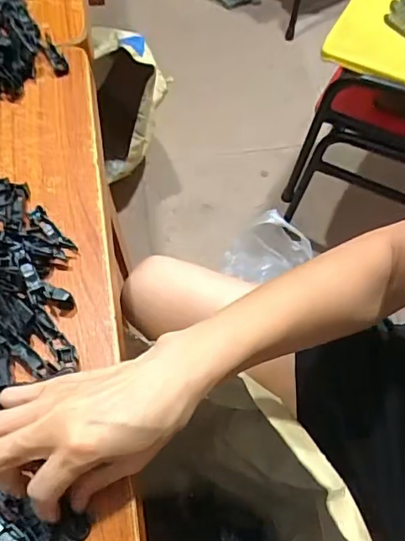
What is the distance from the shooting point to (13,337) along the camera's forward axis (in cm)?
37.1

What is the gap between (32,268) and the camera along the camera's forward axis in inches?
15.81

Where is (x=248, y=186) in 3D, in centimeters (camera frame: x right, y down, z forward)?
(11.9, -19.1, 131.7)

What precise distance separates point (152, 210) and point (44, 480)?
3.336 ft

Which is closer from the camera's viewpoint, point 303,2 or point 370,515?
point 370,515

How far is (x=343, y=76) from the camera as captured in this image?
0.905 metres

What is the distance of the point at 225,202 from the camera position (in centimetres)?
129.2

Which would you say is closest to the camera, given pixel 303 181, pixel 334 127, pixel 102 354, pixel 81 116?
pixel 102 354

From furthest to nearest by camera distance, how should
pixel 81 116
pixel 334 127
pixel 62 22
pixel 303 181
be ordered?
pixel 303 181, pixel 334 127, pixel 62 22, pixel 81 116

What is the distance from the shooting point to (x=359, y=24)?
95.0cm

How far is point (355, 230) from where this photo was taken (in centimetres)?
117.2

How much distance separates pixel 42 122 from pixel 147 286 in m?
0.170

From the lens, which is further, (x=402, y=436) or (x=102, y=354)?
(x=402, y=436)

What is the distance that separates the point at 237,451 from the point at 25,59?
17.50 inches

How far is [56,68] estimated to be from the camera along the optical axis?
0.541 meters

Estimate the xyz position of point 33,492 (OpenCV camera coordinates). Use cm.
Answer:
(-9.5, 12.4, 26.3)

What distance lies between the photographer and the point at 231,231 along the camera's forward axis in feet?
4.107

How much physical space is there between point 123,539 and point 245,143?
4.025 feet

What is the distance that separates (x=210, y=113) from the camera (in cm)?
148.6

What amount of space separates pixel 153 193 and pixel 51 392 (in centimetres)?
101.0

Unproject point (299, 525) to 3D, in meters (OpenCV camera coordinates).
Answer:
(0.111, 0.291, 0.512)

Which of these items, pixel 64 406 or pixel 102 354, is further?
pixel 102 354

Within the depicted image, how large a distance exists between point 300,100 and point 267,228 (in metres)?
0.647
